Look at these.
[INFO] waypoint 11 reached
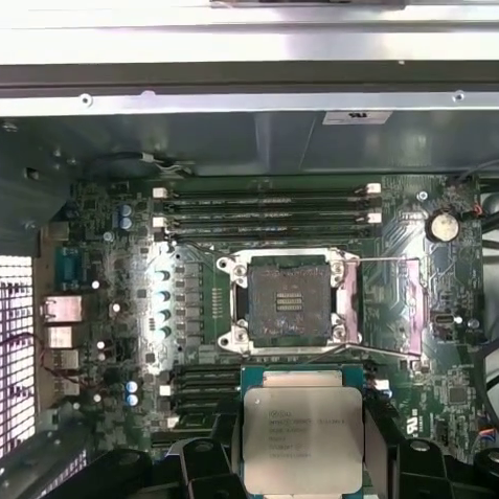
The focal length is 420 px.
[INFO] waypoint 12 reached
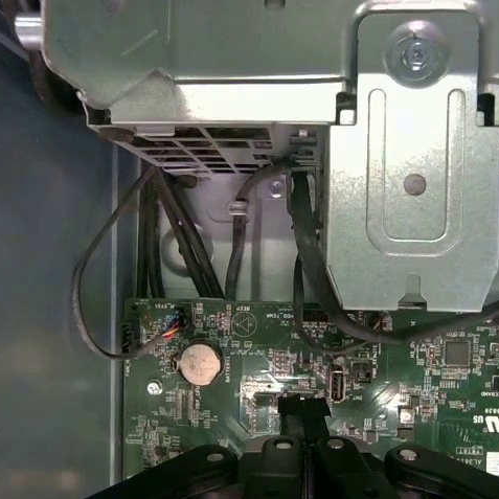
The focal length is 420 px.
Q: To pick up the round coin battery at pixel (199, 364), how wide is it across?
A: Side to side, the width of the round coin battery at pixel (199, 364) is about 2.0 centimeters.
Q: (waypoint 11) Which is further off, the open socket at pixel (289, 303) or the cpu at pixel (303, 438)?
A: Of the two, the open socket at pixel (289, 303) and the cpu at pixel (303, 438), the farther is the open socket.
